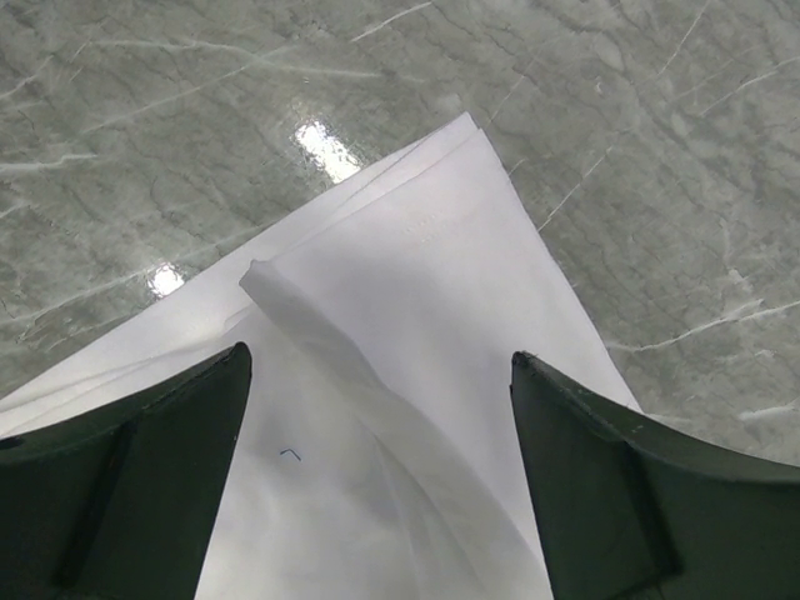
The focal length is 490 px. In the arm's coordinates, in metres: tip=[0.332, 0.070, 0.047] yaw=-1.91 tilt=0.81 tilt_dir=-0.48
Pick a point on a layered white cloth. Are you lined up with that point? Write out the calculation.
Layered white cloth: at (384, 306)
Going straight down, the gripper lands at: (370, 345)
Offset right in the image ≈ 0.006 m
Offset up in the image ≈ 0.014 m
Image right, in the arm's axes = (cos(yaw), sin(yaw)) = (cos(-1.91), sin(-1.91)) = (-0.333, -0.943)
Image up, in the arm's axes = (-sin(yaw), cos(yaw)) = (0.943, -0.333)
Move = offset right × image right + offset up × image up = 0.006 × (-0.333, -0.943) + 0.014 × (0.943, -0.333) = (0.011, -0.010) m
Goal = tip + move = (0.332, 0.070) + (0.011, -0.010) = (0.343, 0.060) m
Distance to move = √(0.011² + (-0.010)²) = 0.015 m
Lined up (within 0.02 m)? 0.015 < 0.02, so yes
